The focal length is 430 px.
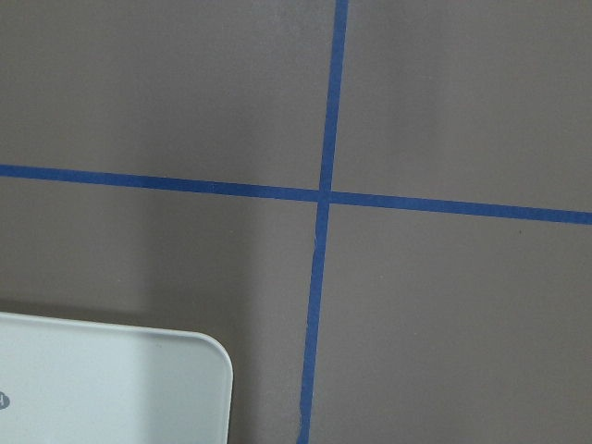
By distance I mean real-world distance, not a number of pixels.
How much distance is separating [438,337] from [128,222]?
0.277 meters

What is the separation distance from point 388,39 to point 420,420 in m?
0.318

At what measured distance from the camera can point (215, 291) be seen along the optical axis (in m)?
0.357

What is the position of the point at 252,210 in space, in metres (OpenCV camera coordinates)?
(-0.036, -0.008, 0.354)

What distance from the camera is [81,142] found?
1.160 feet

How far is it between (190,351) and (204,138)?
0.584 feet

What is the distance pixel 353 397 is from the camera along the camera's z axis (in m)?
0.360

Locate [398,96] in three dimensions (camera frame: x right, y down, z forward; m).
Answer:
(0.083, -0.101, 0.348)

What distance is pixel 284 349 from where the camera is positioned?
35.9cm

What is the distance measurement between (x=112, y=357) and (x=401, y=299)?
247 mm

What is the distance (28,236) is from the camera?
0.357m

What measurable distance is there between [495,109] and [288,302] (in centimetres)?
23.3

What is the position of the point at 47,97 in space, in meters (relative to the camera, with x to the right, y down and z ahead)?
(-0.206, -0.102, 0.352)

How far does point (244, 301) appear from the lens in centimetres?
35.8

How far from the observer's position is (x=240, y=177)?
35.3 cm

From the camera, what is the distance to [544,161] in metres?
0.349

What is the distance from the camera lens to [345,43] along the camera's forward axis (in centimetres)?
34.7

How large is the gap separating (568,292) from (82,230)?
408 millimetres
